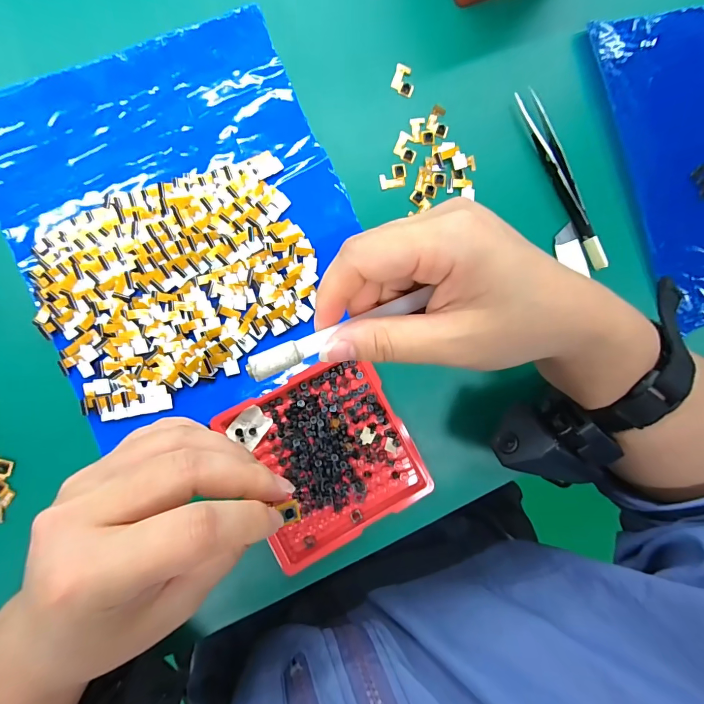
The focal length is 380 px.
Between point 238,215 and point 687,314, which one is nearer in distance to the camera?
point 238,215

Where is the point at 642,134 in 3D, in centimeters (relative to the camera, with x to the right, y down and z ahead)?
(19.9, -15.0, 26.4)

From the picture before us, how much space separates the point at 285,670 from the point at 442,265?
24.1 centimetres

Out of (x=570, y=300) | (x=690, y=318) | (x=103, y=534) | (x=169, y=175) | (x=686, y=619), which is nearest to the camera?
(x=103, y=534)

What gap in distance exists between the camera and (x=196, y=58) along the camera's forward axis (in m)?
0.24

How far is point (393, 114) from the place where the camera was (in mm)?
252

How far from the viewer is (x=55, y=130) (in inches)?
9.12

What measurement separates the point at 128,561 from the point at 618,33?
0.42 meters

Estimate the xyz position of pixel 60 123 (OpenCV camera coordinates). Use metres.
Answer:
(-0.177, -0.138, 0.233)

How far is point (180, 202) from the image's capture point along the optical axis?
0.766ft

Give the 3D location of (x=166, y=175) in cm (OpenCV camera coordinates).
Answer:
(-11.3, -10.7, 23.3)

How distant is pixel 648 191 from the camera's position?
0.26 m

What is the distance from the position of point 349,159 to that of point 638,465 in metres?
0.26

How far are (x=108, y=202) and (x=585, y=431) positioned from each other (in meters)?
0.29

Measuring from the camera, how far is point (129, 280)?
228mm

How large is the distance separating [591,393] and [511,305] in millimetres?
83

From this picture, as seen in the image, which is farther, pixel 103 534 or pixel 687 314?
pixel 687 314

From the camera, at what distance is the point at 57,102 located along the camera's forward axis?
0.23 m

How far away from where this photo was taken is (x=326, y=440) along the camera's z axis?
0.755 feet

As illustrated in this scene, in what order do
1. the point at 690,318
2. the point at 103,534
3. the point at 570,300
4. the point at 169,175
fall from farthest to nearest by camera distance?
the point at 690,318, the point at 169,175, the point at 570,300, the point at 103,534

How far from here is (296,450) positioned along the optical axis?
22.8 centimetres

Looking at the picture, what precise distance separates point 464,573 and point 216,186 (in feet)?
1.02
